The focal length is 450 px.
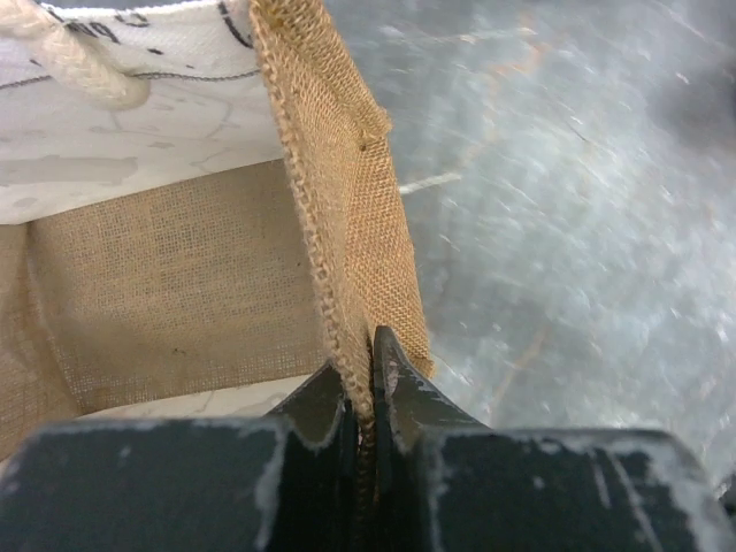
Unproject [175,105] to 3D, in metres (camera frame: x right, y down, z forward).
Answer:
(-0.067, -0.057, 0.150)

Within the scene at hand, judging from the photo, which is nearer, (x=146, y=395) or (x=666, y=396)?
(x=146, y=395)

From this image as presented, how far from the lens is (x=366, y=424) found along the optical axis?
87 mm

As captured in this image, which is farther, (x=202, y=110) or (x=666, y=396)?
(x=666, y=396)

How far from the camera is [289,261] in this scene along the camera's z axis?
242mm

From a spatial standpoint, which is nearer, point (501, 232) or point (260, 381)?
point (260, 381)

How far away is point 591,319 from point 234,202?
233mm

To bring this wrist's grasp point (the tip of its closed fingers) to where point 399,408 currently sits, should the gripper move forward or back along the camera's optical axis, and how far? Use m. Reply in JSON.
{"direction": "back", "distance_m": 0.068}

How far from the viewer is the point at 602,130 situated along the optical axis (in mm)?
264

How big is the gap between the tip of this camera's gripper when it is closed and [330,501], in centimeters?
9.4

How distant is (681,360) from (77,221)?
38.1 cm

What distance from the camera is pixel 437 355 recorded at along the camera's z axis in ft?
0.989

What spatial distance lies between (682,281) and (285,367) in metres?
0.255

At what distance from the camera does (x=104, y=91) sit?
0.406 ft

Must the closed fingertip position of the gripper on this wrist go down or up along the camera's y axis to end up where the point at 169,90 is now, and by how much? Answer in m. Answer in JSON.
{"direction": "up", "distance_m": 0.077}

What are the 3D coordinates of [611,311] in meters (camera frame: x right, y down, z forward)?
(0.154, 0.023, 0.291)

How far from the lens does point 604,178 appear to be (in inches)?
10.67

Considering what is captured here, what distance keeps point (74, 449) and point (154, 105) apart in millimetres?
144

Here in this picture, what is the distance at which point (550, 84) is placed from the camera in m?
0.259

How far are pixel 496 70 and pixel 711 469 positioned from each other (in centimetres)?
31.6

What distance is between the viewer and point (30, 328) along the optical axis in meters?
0.242

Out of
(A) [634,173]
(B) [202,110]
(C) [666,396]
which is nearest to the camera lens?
(B) [202,110]

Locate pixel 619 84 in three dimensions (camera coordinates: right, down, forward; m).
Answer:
(0.142, -0.111, 0.258)

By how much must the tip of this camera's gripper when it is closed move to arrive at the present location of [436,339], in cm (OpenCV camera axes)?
(4.3, 2.4, 14.9)

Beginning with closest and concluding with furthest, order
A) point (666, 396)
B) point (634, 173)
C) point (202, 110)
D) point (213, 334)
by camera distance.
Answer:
point (202, 110)
point (213, 334)
point (634, 173)
point (666, 396)

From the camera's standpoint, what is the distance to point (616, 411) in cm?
30.9

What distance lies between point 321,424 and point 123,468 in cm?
4.3
